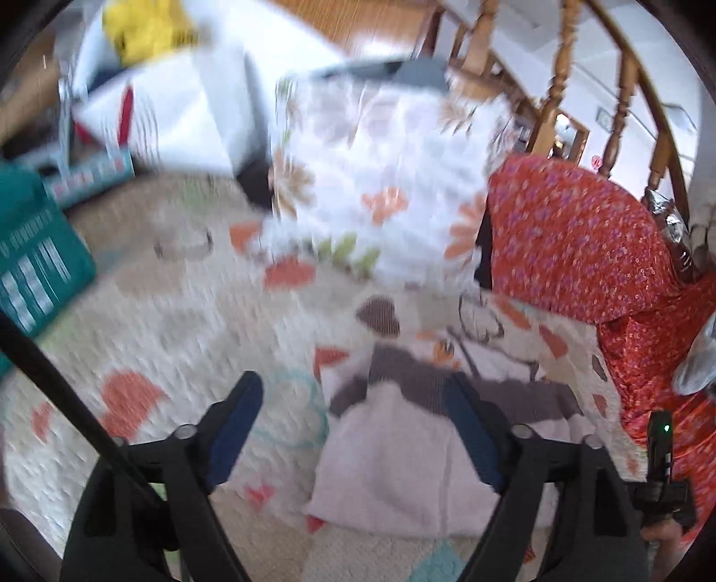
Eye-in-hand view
does the camera sit more than 100 cm from the red flowered fabric @ 581,250
Return a boolean. False
does the camera sit more than 90 cm from the white floral cloth @ 380,179
Return a boolean. False
does the camera sit more than 88 cm from the point at 214,244
Return a boolean. False
does the camera sit more than 100 cm from the point at 184,198
Return a boolean. False
